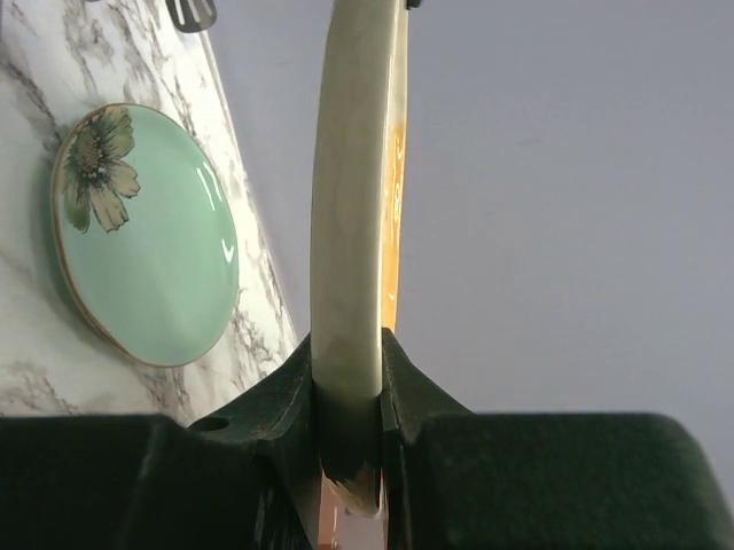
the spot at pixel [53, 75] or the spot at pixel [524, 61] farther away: spot at pixel [524, 61]
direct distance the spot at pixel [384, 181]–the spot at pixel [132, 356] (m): 0.266
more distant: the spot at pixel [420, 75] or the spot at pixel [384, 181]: spot at pixel [420, 75]
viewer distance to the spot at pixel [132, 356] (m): 0.292
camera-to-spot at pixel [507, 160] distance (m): 0.489
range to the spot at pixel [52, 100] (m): 0.285
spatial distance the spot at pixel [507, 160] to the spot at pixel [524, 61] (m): 0.099
